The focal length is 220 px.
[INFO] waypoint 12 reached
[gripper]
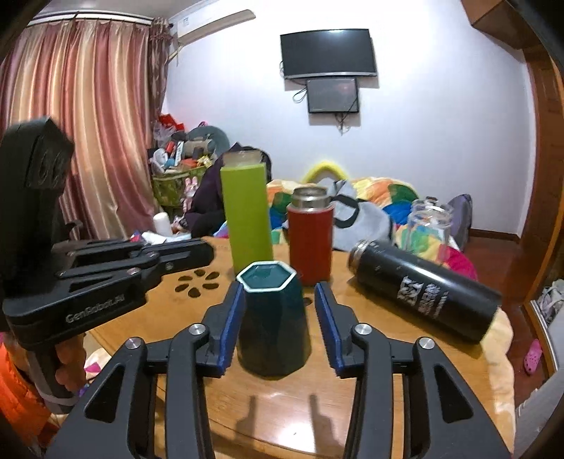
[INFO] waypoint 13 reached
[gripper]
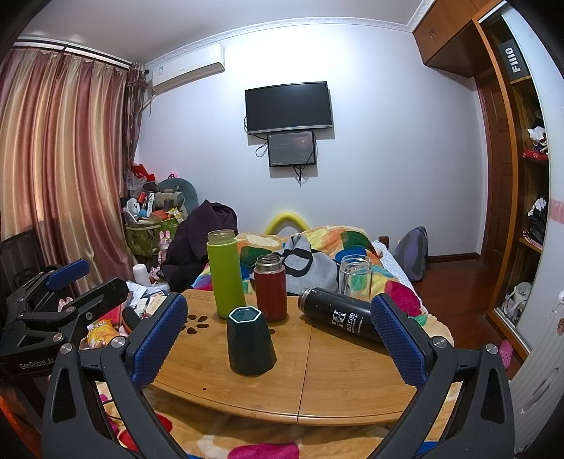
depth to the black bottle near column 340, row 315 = 13.5 inches
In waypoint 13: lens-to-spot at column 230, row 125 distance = 72.1 inches
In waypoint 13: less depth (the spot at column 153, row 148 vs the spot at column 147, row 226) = the spot at column 147, row 226
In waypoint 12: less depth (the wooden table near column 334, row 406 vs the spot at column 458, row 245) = the wooden table near column 334, row 406
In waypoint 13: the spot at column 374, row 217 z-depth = 72.2 inches
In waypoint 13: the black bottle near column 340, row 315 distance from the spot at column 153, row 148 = 97.7 inches
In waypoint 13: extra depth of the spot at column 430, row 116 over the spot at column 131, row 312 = 30.2 inches
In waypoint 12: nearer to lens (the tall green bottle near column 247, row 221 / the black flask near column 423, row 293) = the black flask
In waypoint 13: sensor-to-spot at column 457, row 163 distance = 59.7 inches
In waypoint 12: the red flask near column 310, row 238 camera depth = 10.5 inches
